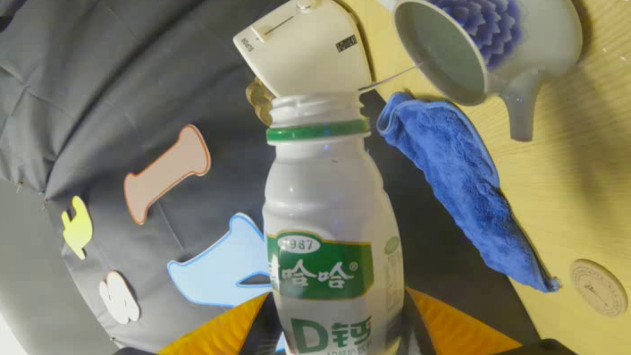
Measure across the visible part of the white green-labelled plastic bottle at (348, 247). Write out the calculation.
True span: about 5.0 cm
Endpoints: (268, 257), (400, 241)
Apparent span = sqrt((400 - 268)^2 + (257 - 241)^2) = 133 px
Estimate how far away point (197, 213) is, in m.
0.62
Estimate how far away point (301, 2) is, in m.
0.34
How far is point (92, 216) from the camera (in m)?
0.71
